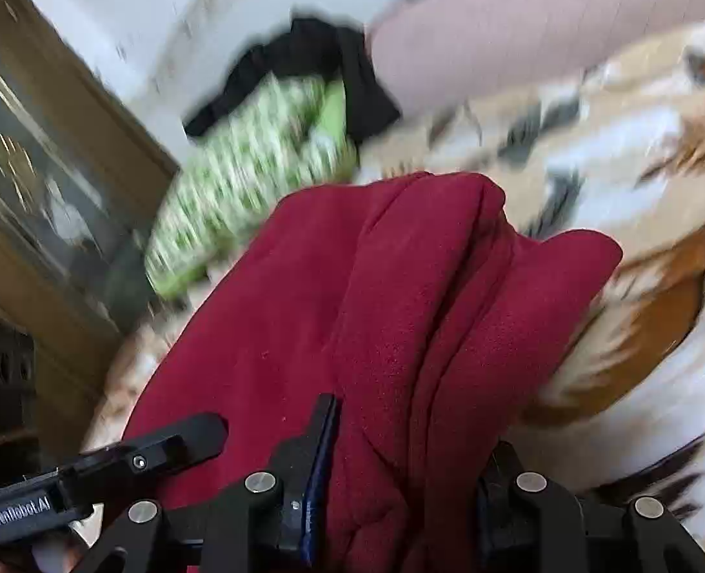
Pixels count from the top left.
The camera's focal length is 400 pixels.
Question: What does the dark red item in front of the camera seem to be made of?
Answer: It seems to be made of soft fabric, perhaps fleece.

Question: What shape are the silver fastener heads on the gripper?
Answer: They are round, like small discs.

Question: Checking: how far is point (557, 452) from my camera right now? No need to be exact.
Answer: about 15 cm

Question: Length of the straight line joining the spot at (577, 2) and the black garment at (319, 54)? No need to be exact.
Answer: about 40 cm

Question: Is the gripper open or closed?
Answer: Partly open, with cloth between the jaws

